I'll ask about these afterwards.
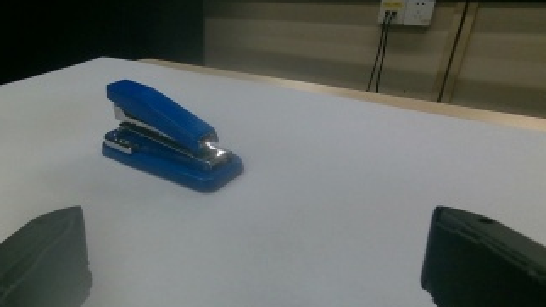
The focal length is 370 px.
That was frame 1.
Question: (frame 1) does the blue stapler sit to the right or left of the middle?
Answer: left

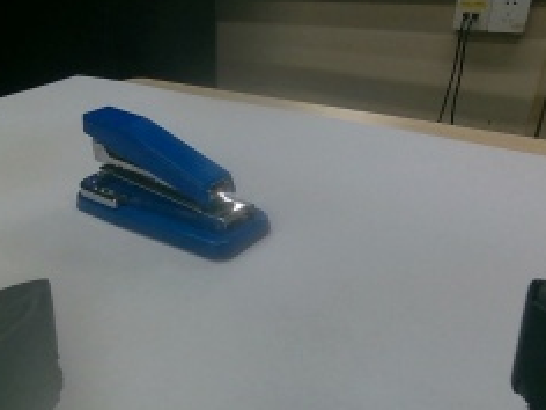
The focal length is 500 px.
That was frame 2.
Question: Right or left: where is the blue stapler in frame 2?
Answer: left

